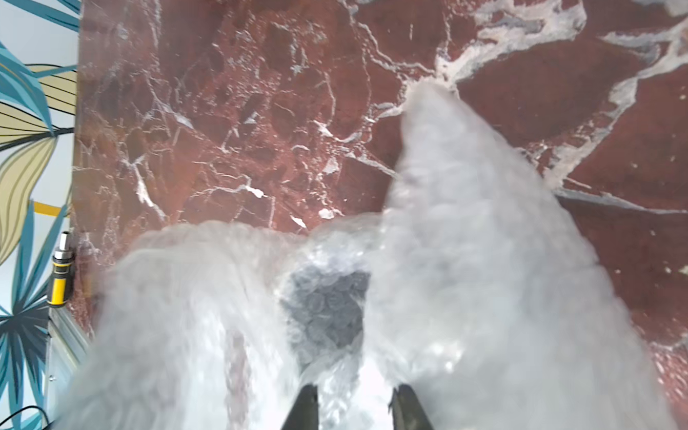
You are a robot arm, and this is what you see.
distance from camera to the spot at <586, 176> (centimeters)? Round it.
Maybe 16 centimeters.
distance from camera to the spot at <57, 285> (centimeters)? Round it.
Maybe 54 centimeters.
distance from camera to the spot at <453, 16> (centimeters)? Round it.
Maybe 19 centimeters.
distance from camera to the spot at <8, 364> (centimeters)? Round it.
Maybe 61 centimeters.
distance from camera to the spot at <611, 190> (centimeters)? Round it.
Maybe 15 centimeters.
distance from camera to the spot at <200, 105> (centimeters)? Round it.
Maybe 33 centimeters.
